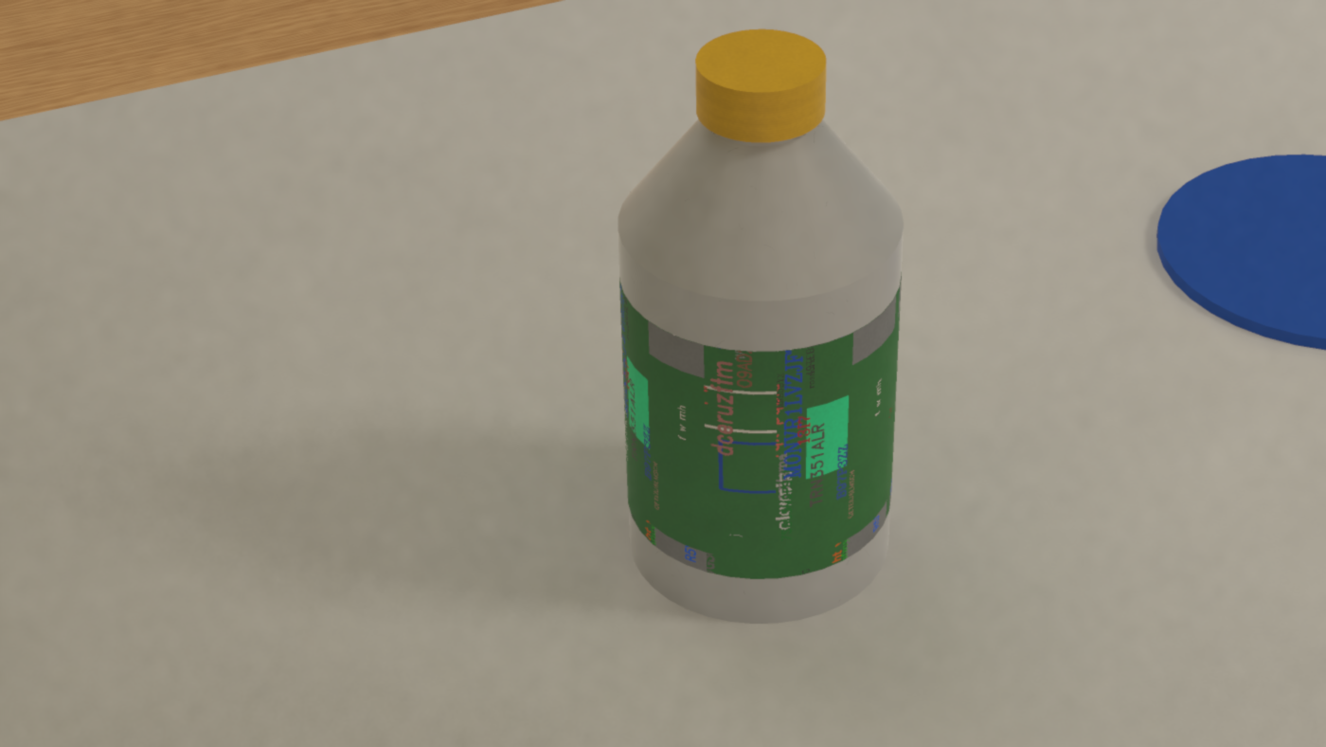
### The spot at (828, 570) nearer to the lens than the spot at (582, 377)?
Yes.

### Can you tell me which is farther away, the spot at (943, 89) or the bottle at (760, 346)?
The spot at (943, 89).

### How far away does the spot at (910, 325) sit from the point where this was shot? Spell it out.
Seventy centimetres.

### distance from camera to the spot at (747, 24)? Spell it out.
Eighty-five centimetres.

### Where along the depth axis is the spot at (711, 562), counting from the camera? Spell it out.
Fifty-eight centimetres.

### Give me the range from the camera to the spot at (418, 537). Spell it out.
Sixty-two centimetres.

